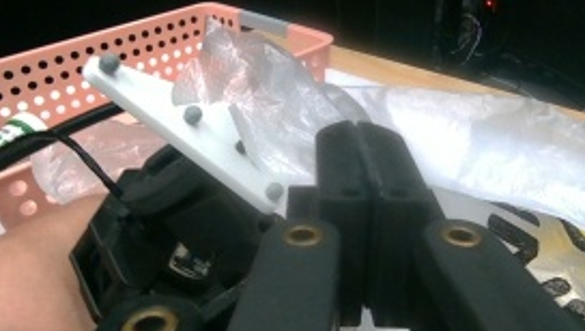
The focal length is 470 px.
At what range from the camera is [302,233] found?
0.247 ft

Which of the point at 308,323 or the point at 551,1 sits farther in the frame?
the point at 551,1

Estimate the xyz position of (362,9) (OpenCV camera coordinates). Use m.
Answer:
(0.257, -0.572, 1.681)

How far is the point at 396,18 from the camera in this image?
5.611 feet

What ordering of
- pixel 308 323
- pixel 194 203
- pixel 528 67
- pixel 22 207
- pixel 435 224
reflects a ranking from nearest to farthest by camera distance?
pixel 308 323 < pixel 435 224 < pixel 194 203 < pixel 22 207 < pixel 528 67

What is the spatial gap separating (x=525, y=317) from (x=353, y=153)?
55 millimetres

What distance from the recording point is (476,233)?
2.87 inches

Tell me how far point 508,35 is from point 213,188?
2.049m

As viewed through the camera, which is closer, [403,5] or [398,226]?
[398,226]

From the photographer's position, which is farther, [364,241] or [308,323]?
[364,241]

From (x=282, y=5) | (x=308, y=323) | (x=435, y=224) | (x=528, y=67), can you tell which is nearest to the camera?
(x=308, y=323)

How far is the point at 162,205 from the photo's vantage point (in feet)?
0.514

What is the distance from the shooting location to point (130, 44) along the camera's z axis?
508mm

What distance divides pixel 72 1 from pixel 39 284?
1087 mm

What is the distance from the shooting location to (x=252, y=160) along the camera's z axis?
16.1cm

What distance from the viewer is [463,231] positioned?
74 millimetres

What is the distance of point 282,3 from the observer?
1.565 m

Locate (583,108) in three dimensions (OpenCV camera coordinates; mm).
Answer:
(1083, -211, 1665)

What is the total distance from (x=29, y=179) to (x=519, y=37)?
1.983 metres

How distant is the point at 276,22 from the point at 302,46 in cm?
5.1

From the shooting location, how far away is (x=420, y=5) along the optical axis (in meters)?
1.662

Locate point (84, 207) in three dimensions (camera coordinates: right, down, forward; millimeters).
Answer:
(-87, 17, 201)

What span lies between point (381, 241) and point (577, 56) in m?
1.916
